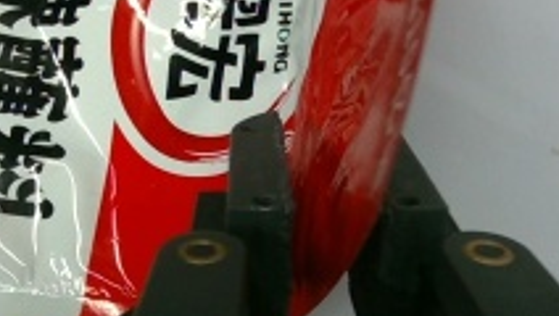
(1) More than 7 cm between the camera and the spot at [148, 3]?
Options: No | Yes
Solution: Yes
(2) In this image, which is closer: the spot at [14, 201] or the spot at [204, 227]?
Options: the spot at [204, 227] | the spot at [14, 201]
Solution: the spot at [204, 227]
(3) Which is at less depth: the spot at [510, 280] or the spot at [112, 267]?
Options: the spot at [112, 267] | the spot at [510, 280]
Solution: the spot at [510, 280]
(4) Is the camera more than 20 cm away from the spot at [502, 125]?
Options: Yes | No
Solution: No
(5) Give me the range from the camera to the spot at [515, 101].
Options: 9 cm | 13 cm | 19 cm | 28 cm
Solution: 13 cm
